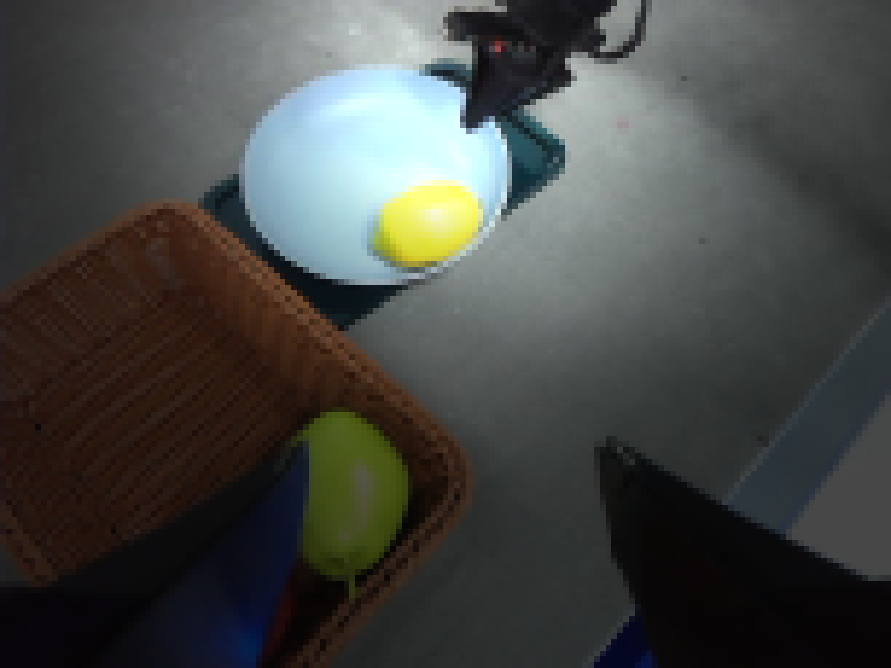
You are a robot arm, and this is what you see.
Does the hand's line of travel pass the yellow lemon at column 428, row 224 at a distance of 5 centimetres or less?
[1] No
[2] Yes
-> 2
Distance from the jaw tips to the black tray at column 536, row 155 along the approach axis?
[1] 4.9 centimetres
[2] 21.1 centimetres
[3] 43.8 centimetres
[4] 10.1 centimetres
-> 3
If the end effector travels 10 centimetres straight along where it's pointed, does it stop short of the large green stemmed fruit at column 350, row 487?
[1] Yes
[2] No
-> 1
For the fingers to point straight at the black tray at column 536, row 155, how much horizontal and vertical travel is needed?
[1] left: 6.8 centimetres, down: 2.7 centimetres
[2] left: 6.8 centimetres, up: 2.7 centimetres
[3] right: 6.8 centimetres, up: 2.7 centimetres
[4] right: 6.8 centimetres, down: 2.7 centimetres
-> 3
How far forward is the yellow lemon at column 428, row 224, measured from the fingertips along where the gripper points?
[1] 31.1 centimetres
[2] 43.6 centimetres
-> 1
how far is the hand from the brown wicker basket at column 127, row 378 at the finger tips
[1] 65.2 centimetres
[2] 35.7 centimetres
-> 2
